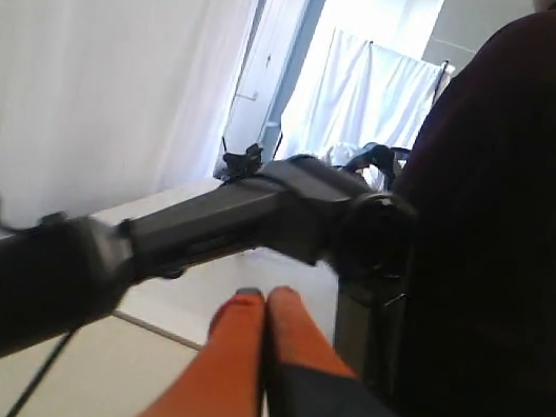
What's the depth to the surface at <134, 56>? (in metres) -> Approximately 1.517 metres.
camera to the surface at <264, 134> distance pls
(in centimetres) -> Approximately 524.1 centimetres.
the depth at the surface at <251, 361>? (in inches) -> Approximately 3.4 inches.
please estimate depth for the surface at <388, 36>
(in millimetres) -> Approximately 5667 millimetres.
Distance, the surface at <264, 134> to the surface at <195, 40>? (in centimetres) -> Approximately 332.7 centimetres.
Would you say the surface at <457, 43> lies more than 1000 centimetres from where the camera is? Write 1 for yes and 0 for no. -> 0
